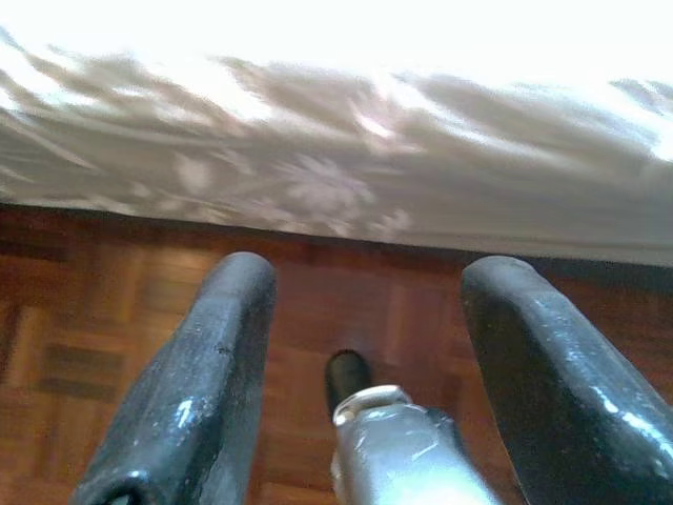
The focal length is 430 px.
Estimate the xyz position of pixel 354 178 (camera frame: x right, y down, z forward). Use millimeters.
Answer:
(14, -61, 342)

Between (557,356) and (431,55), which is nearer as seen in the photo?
(557,356)

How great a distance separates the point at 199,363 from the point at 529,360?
0.175 feet

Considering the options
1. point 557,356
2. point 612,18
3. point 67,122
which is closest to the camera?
point 557,356

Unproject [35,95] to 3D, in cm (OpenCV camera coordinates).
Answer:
(-22.2, -11.7, 30.8)

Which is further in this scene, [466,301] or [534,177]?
[534,177]

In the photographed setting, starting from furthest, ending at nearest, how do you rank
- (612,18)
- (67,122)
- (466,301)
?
(67,122) > (612,18) > (466,301)

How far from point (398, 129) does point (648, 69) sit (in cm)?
16.2

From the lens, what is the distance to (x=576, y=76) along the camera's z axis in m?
0.27

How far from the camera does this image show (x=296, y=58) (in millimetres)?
282

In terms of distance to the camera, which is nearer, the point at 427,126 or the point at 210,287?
the point at 210,287

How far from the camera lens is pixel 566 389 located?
0.06 meters

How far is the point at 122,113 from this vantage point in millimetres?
309

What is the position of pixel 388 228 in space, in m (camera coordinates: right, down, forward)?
(0.049, -0.024, 0.409)

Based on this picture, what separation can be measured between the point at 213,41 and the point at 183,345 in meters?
0.28

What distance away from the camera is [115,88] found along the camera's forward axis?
30.0cm

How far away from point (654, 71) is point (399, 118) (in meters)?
0.16

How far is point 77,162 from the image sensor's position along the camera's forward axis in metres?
0.36

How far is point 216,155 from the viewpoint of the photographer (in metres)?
0.33

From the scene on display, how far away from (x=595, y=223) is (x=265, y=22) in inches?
11.79

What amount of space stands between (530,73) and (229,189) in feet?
0.83

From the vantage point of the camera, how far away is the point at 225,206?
0.41 m

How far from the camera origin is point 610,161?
0.29 m
